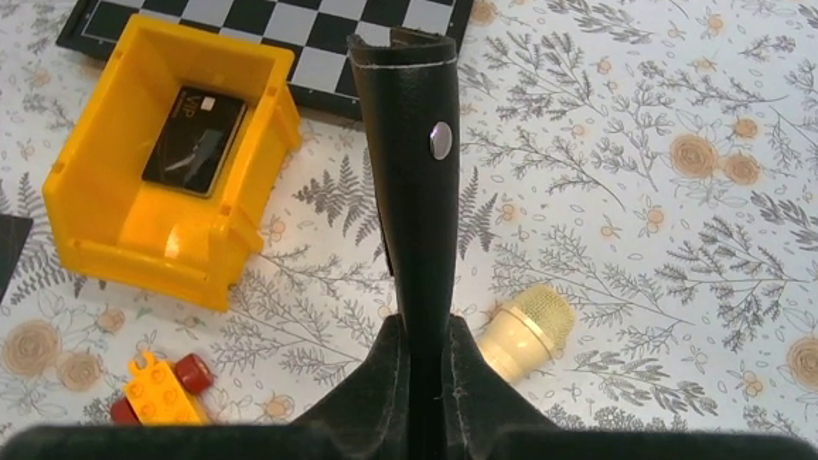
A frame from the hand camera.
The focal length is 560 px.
Passing an item from the spot of the dark credit card at pixel (204,119) to the spot of the thin black credit card at pixel (3,232), which image direction does it move: right or left?
left
To turn away from the yellow bin at pixel (129,230), should the wrist camera pan right or left?
right
Would choosing the dark credit card at pixel (204,119) be an error if the request was for whichever of the dark credit card at pixel (204,119) and the thin black credit card at pixel (3,232) is further right in the image?
no
